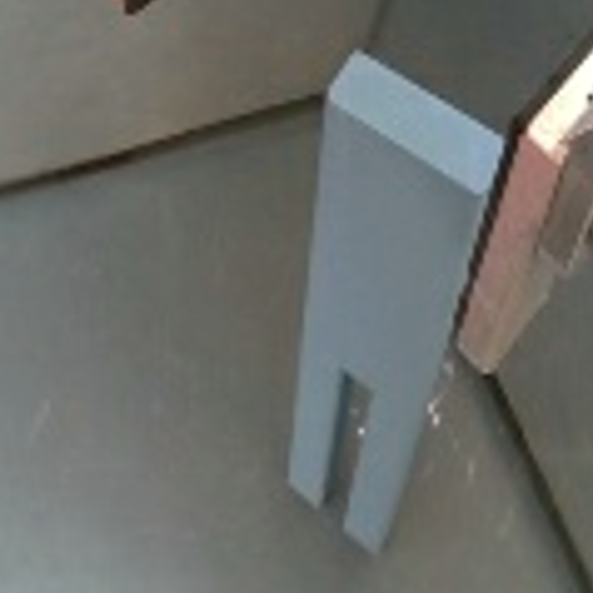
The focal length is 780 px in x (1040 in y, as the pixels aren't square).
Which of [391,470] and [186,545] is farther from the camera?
[186,545]

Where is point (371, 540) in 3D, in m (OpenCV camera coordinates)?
(0.027, 0.066, 0.286)

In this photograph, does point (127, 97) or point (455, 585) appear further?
point (127, 97)

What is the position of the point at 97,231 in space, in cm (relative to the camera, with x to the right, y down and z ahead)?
(-9.0, -2.2, 34.7)

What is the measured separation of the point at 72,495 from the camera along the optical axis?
29.0cm

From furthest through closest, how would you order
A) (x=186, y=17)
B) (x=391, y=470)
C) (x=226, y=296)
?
(x=186, y=17), (x=226, y=296), (x=391, y=470)

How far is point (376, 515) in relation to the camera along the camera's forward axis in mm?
272

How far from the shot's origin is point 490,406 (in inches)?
12.67

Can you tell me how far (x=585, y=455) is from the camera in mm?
289

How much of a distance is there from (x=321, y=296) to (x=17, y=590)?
0.461ft

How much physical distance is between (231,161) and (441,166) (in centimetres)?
21.1

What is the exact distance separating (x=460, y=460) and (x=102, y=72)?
0.201m

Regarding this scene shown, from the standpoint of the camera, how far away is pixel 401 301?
0.669ft

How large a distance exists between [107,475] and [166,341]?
0.166 feet

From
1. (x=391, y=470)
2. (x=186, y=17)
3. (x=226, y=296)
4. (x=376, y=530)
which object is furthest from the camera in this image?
(x=186, y=17)

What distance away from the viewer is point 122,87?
354 millimetres

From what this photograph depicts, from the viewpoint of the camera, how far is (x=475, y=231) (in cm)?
17.7

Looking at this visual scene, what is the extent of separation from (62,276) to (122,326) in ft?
0.111

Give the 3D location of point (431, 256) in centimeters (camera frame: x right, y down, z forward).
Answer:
(3.2, -0.7, 18.8)

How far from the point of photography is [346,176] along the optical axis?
0.628 feet

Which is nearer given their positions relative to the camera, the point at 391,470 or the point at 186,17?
the point at 391,470

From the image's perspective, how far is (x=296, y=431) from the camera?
10.79 inches
